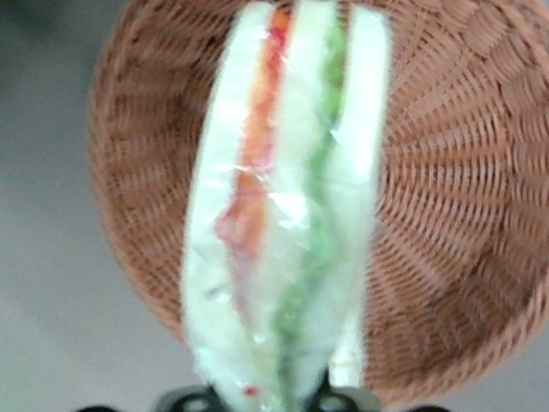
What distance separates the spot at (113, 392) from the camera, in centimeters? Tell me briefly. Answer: About 48.5 centimetres.
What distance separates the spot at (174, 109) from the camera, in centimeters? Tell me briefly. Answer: About 35.4 centimetres.
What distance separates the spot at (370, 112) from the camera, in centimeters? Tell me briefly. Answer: About 13.3 centimetres.
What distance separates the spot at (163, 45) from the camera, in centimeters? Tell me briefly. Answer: About 32.8 centimetres.
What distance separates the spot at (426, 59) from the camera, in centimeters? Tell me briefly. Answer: About 31.7 centimetres.
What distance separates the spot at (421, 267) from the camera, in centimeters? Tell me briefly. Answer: About 35.5 centimetres.
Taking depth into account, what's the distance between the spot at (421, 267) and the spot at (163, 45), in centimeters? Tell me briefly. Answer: About 21.4 centimetres apart.
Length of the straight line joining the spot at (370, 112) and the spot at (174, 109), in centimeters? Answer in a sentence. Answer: That's roughly 24.1 centimetres.
